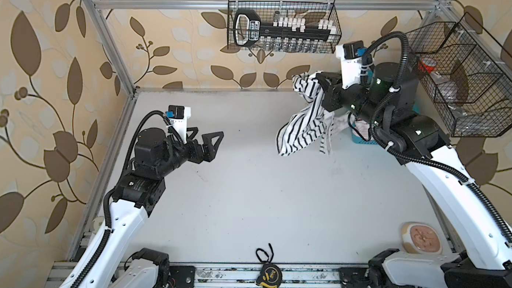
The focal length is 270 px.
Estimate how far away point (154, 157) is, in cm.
55.6
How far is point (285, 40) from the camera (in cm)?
86.9
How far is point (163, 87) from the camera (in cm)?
126.5
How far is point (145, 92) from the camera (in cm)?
123.3
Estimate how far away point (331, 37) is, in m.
0.852
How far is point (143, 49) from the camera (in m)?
1.102
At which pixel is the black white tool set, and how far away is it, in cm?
(283, 33), 85.0 cm
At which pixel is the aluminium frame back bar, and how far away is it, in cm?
(92, 3), 92.7 cm
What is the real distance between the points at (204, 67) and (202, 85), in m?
0.105
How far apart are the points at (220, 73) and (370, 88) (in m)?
0.791
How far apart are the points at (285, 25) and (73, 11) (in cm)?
68.2
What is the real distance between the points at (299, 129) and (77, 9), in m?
0.813
